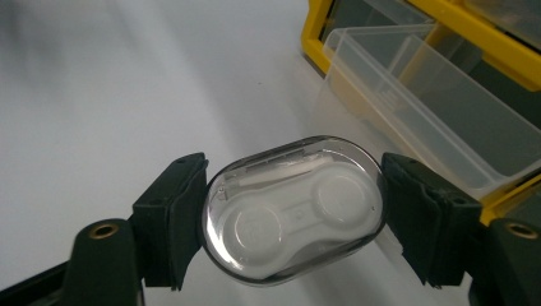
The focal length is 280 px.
- What's the camera depth reading for pixel x=471, y=66, in cm?
- approx. 19.9 cm
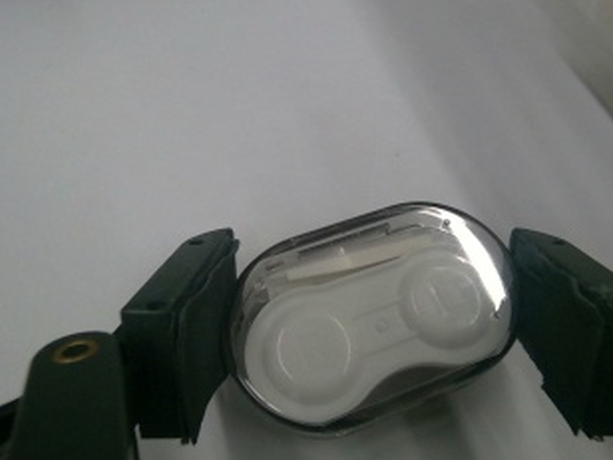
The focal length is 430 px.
- What's the camera depth reading for pixel x=211, y=245, in cm?
- approx. 8.8 cm
